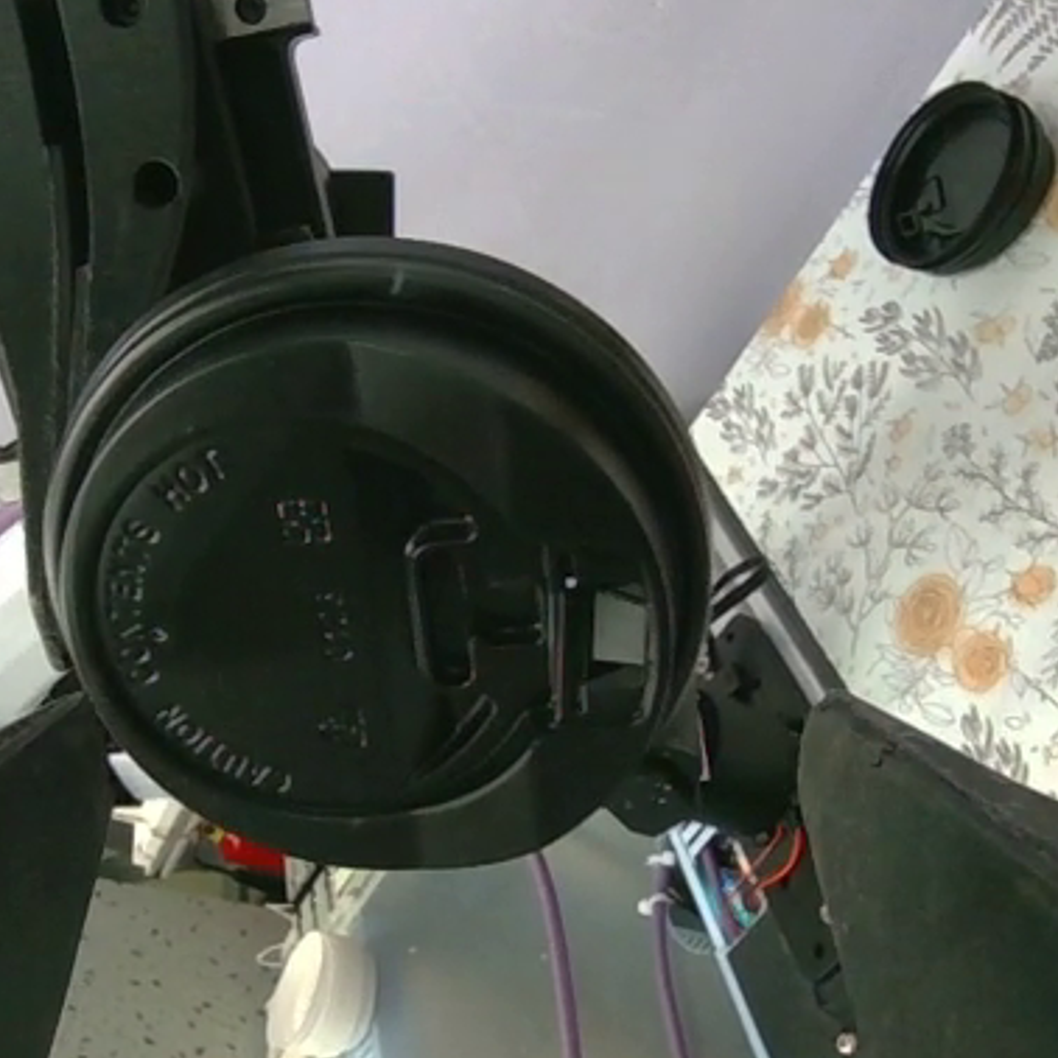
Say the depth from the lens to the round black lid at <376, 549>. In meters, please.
0.15
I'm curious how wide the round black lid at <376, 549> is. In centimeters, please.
8
